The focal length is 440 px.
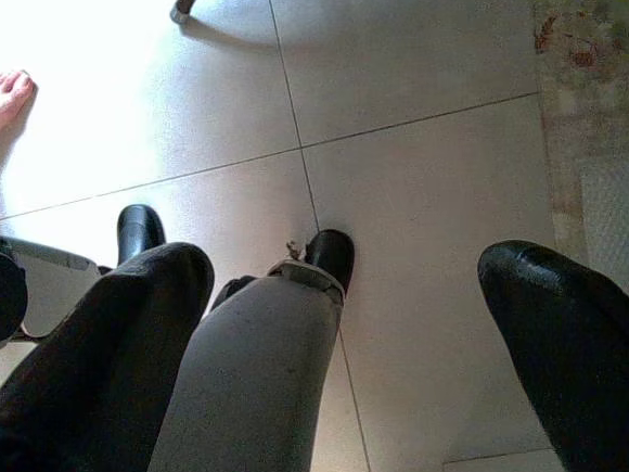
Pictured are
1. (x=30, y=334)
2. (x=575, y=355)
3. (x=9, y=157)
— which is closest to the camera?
(x=575, y=355)

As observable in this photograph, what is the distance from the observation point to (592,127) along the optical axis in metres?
0.577

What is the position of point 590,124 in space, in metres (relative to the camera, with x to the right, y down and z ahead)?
(0.369, -0.150, 0.577)

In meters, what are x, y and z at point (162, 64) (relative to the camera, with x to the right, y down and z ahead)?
(-0.219, -0.246, 0.622)

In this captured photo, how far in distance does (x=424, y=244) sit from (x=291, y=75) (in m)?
0.299

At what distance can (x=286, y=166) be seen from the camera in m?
0.617

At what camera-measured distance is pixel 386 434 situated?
0.647 metres

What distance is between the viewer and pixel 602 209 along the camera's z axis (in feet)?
1.910

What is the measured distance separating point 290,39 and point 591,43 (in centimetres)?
40.2

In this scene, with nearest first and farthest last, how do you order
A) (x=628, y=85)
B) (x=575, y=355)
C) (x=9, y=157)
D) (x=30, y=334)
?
1. (x=575, y=355)
2. (x=30, y=334)
3. (x=628, y=85)
4. (x=9, y=157)

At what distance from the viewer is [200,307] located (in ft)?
0.338

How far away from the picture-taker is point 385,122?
597 millimetres

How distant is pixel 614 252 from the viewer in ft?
1.911

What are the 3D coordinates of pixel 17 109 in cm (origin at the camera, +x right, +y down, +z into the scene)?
(-44.2, -18.9, 64.9)

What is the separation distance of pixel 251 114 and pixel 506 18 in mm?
370

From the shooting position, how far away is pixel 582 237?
58.8 cm

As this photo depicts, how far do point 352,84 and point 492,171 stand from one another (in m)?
0.226

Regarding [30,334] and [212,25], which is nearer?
[30,334]

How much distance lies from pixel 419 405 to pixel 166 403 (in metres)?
0.618

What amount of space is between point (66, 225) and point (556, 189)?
706 mm

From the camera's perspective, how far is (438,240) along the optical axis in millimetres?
608

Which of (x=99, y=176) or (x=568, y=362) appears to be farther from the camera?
(x=99, y=176)
